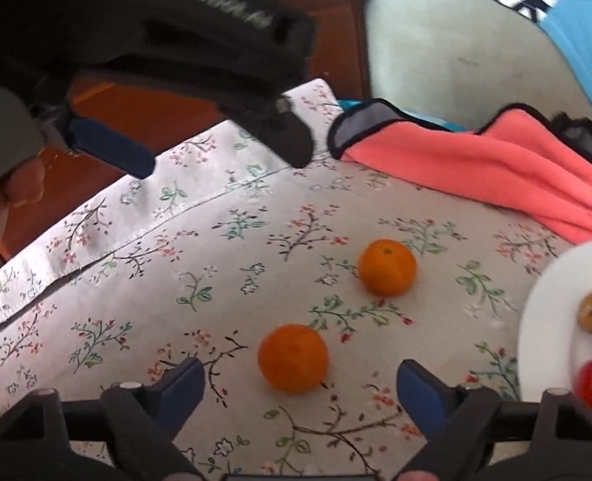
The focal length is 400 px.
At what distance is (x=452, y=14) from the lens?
1.083 ft

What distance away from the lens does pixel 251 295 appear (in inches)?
9.22

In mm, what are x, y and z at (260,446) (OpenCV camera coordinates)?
(-16, 91, 162)

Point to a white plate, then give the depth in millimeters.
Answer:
(548, 318), 172 millimeters

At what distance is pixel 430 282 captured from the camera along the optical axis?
22.2 cm

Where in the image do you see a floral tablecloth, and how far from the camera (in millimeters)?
[207, 253], 272 millimeters

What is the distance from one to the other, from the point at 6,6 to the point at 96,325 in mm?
214

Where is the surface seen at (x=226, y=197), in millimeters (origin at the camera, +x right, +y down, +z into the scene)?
(-58, -36, 332)

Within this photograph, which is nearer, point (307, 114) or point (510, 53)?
point (510, 53)

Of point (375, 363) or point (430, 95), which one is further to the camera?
point (430, 95)

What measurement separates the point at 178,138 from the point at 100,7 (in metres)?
0.284

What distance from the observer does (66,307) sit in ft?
0.846

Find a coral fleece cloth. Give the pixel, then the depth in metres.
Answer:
(493, 167), 0.267 metres

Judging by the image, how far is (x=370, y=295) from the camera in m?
0.221

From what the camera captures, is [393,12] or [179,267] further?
[393,12]

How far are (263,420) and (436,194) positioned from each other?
20.8 cm

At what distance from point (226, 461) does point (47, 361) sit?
5.84 inches

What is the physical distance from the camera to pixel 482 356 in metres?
0.178

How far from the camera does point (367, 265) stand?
217 mm

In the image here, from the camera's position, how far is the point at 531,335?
0.165m
